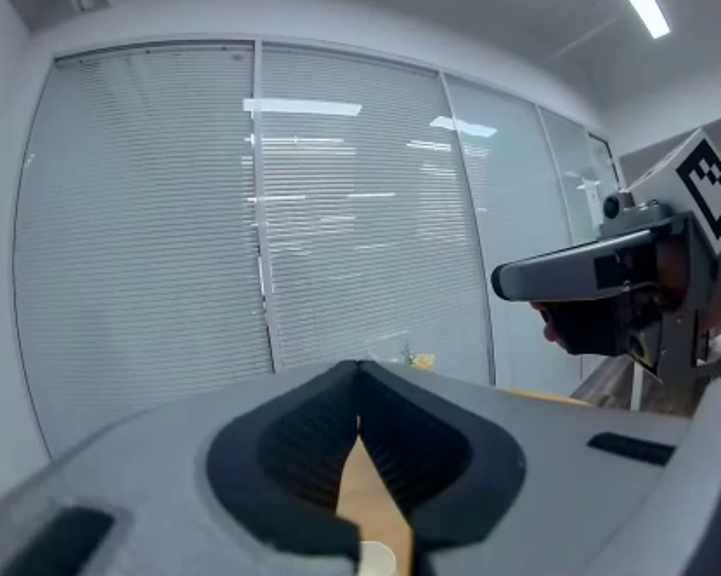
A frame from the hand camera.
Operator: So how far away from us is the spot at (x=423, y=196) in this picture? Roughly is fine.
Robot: 46 inches
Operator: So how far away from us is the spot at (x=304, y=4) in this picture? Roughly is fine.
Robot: 35 inches
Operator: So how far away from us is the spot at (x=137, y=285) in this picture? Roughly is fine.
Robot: 30 inches
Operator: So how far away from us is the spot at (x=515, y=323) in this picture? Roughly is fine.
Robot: 56 inches
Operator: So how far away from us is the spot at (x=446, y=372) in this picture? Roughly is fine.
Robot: 49 inches
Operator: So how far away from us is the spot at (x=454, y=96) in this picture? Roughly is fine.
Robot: 50 inches
